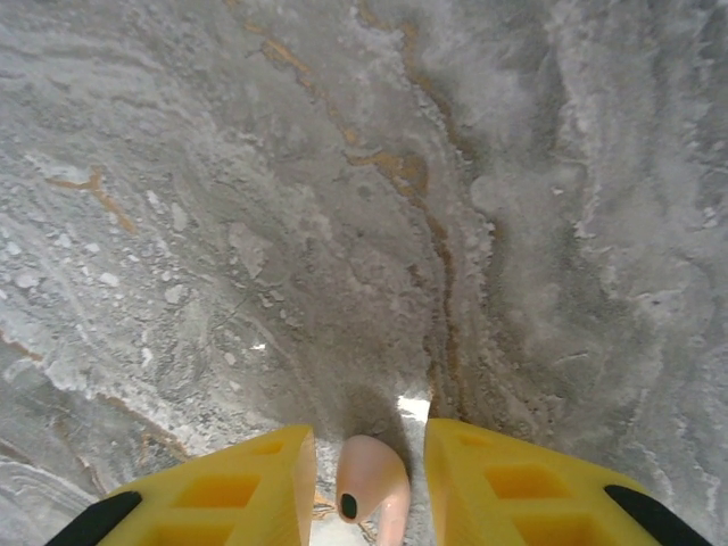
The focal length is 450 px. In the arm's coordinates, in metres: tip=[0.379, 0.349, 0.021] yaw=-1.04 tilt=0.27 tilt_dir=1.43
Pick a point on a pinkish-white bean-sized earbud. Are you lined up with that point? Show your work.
Pinkish-white bean-sized earbud: pixel (372, 478)
Where the gripper would land: (370, 441)
Offset right in the picture ≈ 0.001 m
Offset up in the picture ≈ -0.004 m
Picture right, in the arm's axes = (cos(yaw), sin(yaw)) = (cos(-1.04), sin(-1.04)) = (0.506, -0.862)
Picture up, in the arm's axes = (-sin(yaw), cos(yaw)) = (0.862, 0.506)
Move = offset right · picture right + offset up · picture up = 0.001 · (0.506, -0.862) + (-0.004) · (0.862, 0.506) = (-0.003, -0.003) m
Goal = tip + move = (0.379, 0.349) + (-0.003, -0.003) = (0.376, 0.346) m
Length of the move = √((-0.003)² + (-0.003)²) = 0.004 m
Lined up (within 0.02 m)? 0.004 < 0.02, so yes
